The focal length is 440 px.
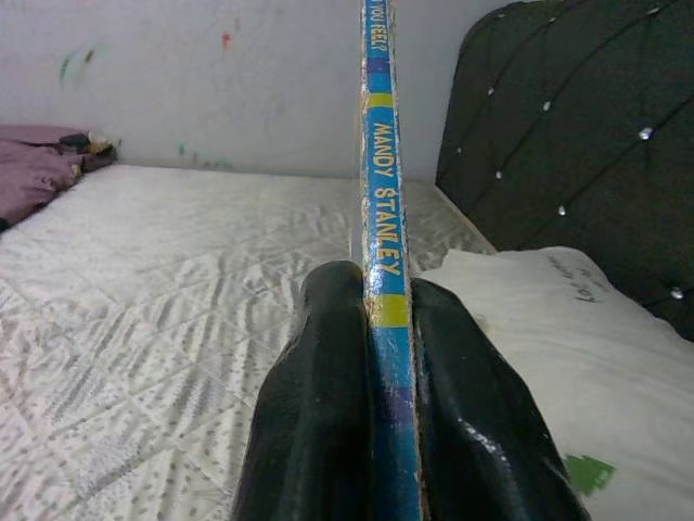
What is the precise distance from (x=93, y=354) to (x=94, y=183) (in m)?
0.767

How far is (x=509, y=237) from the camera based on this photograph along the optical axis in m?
1.038

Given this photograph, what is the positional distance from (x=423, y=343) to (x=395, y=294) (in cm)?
1.1

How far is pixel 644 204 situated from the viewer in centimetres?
67.3

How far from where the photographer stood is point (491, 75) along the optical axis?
1.139 meters

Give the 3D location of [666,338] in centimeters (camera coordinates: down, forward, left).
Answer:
(9.1, 51.0, -37.0)

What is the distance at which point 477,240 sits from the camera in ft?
3.723

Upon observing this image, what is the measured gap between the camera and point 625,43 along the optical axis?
2.396ft

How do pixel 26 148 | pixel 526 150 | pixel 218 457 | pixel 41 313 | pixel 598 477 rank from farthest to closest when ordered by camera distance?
1. pixel 26 148
2. pixel 526 150
3. pixel 41 313
4. pixel 218 457
5. pixel 598 477

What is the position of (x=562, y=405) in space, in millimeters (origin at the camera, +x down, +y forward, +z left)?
(147, 445, -217)

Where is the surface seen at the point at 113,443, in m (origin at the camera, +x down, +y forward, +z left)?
(0.214, 0.515, 0.272)

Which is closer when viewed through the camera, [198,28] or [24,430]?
[24,430]

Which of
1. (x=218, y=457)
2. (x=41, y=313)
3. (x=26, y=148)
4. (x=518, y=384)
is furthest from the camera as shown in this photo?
(x=26, y=148)

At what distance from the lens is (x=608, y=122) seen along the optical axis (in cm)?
74.4

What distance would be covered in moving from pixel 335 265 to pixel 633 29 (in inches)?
34.26

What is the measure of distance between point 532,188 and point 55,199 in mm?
1141

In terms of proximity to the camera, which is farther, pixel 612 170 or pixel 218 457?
pixel 612 170

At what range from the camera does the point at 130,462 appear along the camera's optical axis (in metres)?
0.495

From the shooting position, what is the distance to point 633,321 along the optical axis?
1.744 ft

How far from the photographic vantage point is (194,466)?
49.9 centimetres

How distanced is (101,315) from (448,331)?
2.547 feet

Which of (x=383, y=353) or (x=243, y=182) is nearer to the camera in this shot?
(x=383, y=353)

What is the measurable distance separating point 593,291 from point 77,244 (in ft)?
3.127
